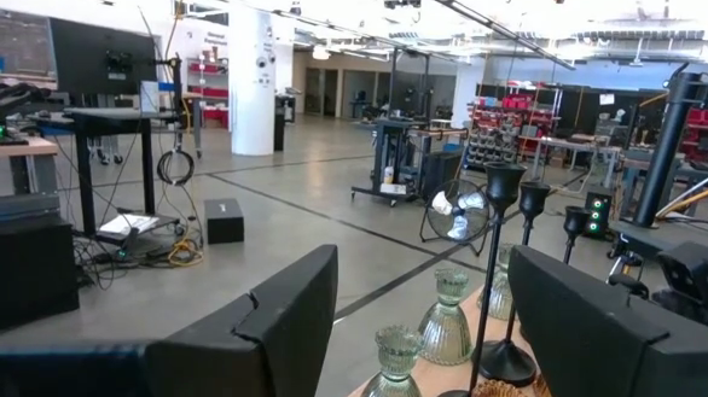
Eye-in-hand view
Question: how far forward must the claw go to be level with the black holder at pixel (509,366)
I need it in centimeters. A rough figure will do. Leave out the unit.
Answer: 23

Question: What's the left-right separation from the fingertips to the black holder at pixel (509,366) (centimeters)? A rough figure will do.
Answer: right: 11

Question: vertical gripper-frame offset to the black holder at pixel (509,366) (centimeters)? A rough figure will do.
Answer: down: 26

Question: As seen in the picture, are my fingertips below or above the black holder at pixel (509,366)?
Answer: above

